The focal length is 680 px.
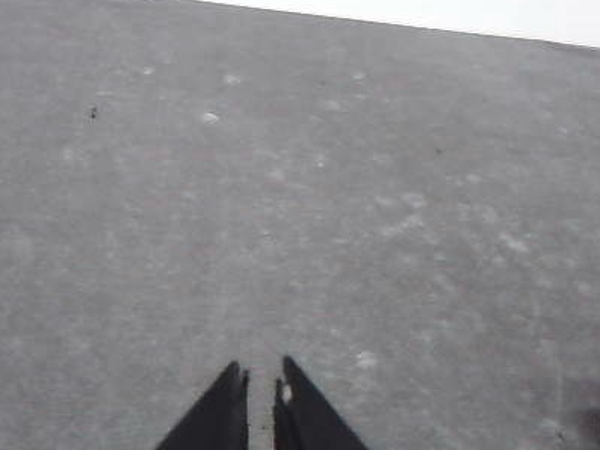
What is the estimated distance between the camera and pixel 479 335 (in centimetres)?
32.9

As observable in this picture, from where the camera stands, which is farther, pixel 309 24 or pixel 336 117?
pixel 309 24

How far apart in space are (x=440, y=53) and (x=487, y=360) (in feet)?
1.433

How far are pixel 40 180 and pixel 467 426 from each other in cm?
25.4

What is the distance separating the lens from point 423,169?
465mm

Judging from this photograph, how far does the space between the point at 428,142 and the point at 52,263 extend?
0.290m

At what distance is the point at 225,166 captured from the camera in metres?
0.424

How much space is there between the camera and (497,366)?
315 mm

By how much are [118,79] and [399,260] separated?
266 millimetres

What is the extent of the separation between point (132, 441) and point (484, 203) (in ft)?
0.918

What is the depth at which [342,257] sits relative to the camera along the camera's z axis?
1.192 feet

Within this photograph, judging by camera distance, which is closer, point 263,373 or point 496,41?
point 263,373

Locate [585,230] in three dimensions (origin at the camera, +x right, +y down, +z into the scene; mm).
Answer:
(174, 3, 432)

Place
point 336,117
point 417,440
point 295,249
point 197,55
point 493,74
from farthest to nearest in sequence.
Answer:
point 493,74 → point 197,55 → point 336,117 → point 295,249 → point 417,440

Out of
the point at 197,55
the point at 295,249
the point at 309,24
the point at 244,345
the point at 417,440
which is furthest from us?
the point at 309,24

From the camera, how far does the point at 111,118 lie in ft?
1.480

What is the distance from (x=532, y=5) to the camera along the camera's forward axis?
29.25 inches

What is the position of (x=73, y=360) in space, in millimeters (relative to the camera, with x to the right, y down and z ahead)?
(-91, 54, 271)

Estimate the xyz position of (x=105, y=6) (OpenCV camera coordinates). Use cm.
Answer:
(-18.5, -20.7, 64.1)

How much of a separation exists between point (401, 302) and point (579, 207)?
181mm

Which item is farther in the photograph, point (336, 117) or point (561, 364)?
point (336, 117)

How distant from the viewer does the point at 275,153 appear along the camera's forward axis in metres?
0.451

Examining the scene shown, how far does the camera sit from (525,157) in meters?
0.508
